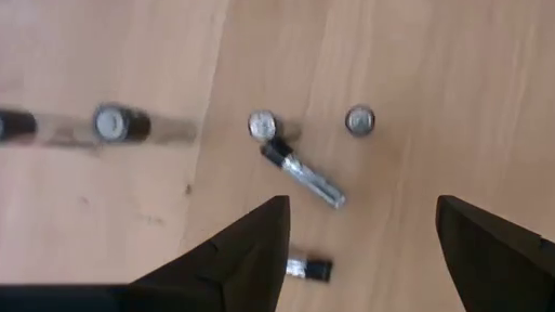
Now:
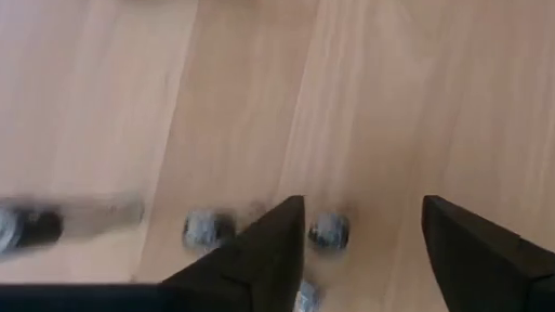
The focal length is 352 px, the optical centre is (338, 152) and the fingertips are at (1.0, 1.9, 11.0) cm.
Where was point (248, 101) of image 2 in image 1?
[281, 38]
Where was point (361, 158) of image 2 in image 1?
[375, 88]
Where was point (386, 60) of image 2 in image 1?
[394, 6]
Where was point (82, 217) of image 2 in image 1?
[157, 125]
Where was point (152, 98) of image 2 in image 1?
[200, 35]
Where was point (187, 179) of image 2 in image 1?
[232, 103]
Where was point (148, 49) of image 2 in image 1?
out of view
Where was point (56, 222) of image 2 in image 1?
[148, 123]
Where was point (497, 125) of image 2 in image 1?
[480, 63]
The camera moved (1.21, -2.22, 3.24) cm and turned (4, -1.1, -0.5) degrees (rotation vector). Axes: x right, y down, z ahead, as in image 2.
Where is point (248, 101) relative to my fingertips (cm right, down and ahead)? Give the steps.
In image 1: (281, 38)
Lens distortion: small
With the camera's turn undone = (281, 38) rotated by (-4, 1.1, 0.5) degrees = (290, 64)
Disparity in x = 290 - 248 = 42 px
Pixels from centre = 290 - 338 = -48 px
Depth = (focal length * move right - pixels from centre * move ahead) / disparity = (352 * 1.21 - (-48) * 3.24) / 42 = (425.92 - (-155.52)) / 42 = 581.44 / 42 = 13.8 cm
Right of the camera = (x - centre x) * depth / focal length = (248 - 338) * 13.8 / 352 = -3.5 cm
Down from the camera = (y - centre y) * depth / focal length = (101 - 152) * 13.8 / 352 = -2.0 cm
From the fingertips = (right, down, depth) - fingertips = (-3.5, -2.0, 13.8) - (1.0, 1.9, 11.0) = (-4.5, -3.9, 2.8) cm
Between the fingers? no
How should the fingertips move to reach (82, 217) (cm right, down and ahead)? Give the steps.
In image 1: (157, 125)
Lens distortion: small
With the camera's turn undone = (157, 125) rotated by (-4, 1.1, 0.5) degrees = (166, 148)
Disparity in x = 166 - 82 = 84 px
Pixels from centre = 166 - 338 = -172 px
Depth = (focal length * move right - pixels from centre * move ahead) / disparity = (352 * 1.21 - (-172) * 3.24) / 84 = (425.92 - (-557.28)) / 84 = 983.2 / 84 = 11.7 cm
Right of the camera = (x - centre x) * depth / focal length = (82 - 338) * 11.7 / 352 = -8.5 cm
Down from the camera = (y - centre y) * depth / focal length = (217 - 152) * 11.7 / 352 = 2.2 cm
From the fingertips = (right, down, depth) - fingertips = (-8.5, 2.2, 11.7) - (1.0, 1.9, 11.0) = (-9.5, 0.3, 0.7) cm
Between the fingers? no
